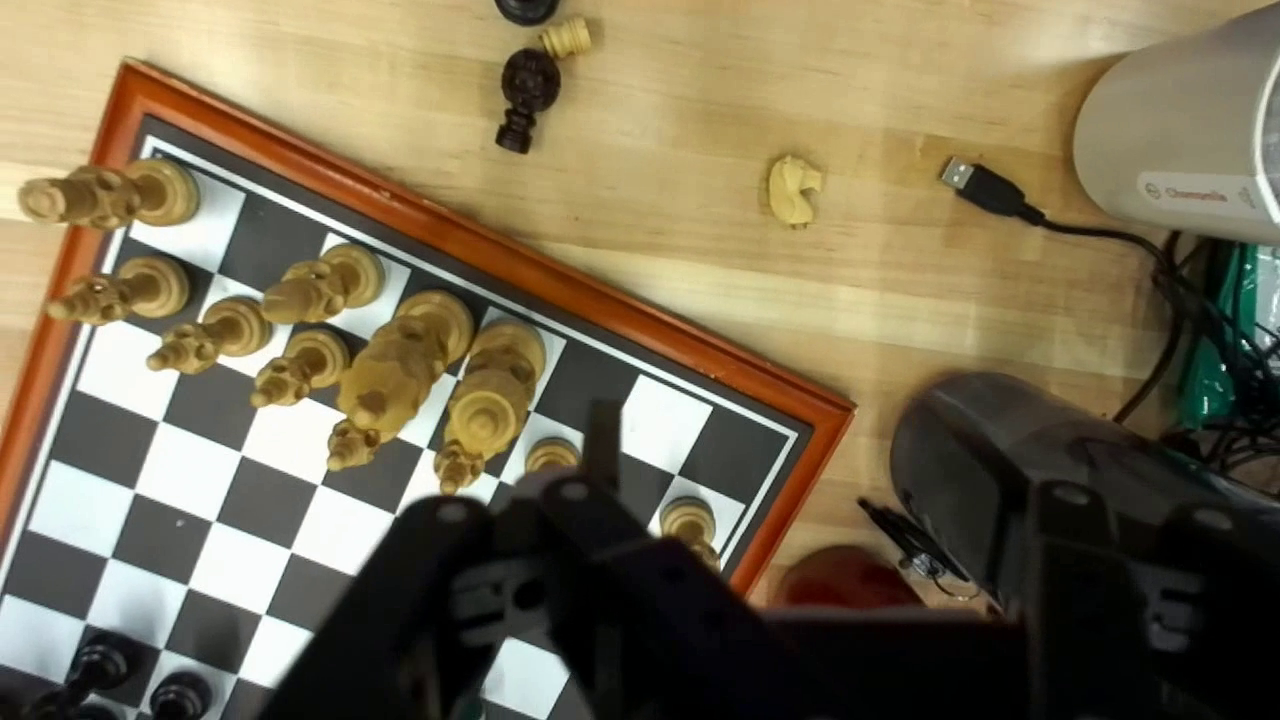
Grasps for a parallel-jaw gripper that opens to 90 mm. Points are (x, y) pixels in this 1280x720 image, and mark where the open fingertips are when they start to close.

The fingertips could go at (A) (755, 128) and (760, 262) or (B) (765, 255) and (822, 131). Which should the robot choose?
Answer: B

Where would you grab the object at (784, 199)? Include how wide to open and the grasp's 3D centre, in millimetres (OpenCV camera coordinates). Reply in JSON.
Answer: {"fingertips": [[784, 250], [796, 135]], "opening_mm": 55, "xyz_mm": [73, -82, 359]}

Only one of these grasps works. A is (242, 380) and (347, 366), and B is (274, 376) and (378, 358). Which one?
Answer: A

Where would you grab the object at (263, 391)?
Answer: [[277, 418], [310, 331]]

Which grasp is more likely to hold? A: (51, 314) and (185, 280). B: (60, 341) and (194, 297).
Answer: A

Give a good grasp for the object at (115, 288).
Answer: [[99, 255], [130, 334]]

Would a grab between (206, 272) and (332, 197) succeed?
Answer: No

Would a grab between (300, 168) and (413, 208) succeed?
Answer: No

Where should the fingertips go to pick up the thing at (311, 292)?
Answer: [[250, 307], [365, 279]]

